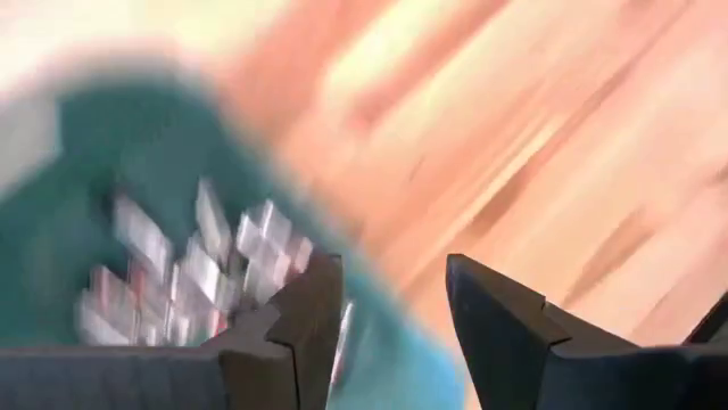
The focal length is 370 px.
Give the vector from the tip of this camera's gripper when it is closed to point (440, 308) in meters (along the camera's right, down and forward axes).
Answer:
(0.040, 0.048, 0.136)

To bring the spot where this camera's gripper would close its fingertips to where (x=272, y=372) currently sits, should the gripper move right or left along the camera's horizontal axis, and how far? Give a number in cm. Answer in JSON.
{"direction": "left", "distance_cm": 2.2}

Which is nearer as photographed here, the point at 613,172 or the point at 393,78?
the point at 393,78

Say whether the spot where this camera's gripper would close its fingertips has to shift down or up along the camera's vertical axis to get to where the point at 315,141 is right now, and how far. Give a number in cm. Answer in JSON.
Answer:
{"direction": "up", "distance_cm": 5.7}

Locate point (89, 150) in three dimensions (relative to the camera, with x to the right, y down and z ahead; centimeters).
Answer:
(-13.8, -2.8, 18.1)

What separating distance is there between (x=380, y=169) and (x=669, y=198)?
0.238 metres

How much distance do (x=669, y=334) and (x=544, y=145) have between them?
20.8 centimetres

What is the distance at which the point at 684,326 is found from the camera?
31.0cm

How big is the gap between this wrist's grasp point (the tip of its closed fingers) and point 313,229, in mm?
114

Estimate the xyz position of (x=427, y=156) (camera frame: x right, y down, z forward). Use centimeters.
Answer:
(3.8, -3.2, 22.9)

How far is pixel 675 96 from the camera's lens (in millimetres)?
273

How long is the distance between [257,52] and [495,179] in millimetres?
164

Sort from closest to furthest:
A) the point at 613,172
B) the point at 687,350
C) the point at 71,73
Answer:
the point at 687,350, the point at 71,73, the point at 613,172

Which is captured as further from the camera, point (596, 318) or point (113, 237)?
point (596, 318)

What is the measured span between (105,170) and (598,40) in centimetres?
31.3

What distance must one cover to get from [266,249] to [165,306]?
0.059 metres

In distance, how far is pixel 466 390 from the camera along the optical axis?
0.261m

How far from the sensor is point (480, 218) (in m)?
0.244

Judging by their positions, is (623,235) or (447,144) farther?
(623,235)

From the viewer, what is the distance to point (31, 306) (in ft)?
0.591

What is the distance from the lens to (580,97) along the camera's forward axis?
25.2cm

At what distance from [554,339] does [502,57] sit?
0.216 m

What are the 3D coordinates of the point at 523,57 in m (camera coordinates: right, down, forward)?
(0.102, -0.097, 0.237)

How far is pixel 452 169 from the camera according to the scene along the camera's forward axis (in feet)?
0.768

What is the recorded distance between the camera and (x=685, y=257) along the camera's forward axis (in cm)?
29.9

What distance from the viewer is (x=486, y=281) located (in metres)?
0.086

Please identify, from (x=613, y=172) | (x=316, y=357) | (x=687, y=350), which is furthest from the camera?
(x=613, y=172)
